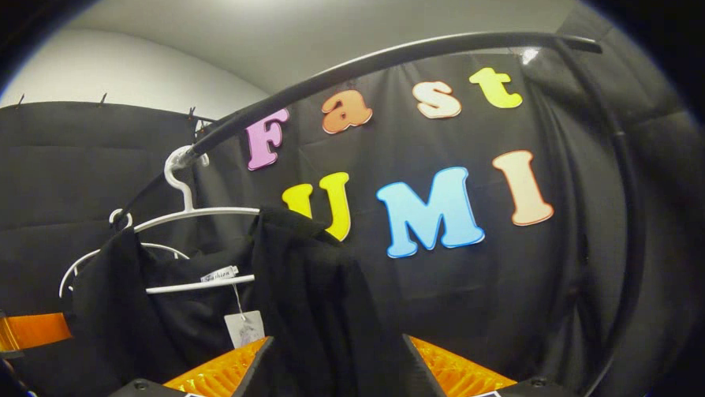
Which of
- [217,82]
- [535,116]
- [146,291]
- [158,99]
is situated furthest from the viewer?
[217,82]

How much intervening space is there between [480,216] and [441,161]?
267mm

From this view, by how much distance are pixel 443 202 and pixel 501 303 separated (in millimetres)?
450

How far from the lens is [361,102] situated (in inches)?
41.89

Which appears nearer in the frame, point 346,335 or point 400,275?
point 346,335

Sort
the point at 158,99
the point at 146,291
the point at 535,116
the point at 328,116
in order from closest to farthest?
1. the point at 146,291
2. the point at 535,116
3. the point at 328,116
4. the point at 158,99

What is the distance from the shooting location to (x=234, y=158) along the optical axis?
1.16m

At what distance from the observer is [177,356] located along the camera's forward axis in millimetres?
216

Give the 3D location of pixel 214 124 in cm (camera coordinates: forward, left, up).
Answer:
(124.6, 78.2, 51.8)

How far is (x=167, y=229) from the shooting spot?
1.02 meters

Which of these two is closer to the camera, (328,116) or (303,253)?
(303,253)

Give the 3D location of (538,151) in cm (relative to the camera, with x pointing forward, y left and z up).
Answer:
(73.7, -68.8, 22.7)

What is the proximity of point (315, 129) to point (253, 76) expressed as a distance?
256.7 cm

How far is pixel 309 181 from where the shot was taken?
41.50 inches

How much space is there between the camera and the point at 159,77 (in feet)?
6.12

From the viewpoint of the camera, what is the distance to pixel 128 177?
99.6 cm

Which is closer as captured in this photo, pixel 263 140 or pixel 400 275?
pixel 400 275

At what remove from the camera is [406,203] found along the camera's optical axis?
891mm

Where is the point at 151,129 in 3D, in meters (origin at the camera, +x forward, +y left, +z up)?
(1.095, 1.177, 0.530)

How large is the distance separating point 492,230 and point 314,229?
0.68 metres

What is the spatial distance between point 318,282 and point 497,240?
69.0 cm

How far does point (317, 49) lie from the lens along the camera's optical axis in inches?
95.55

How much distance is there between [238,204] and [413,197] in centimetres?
78.2
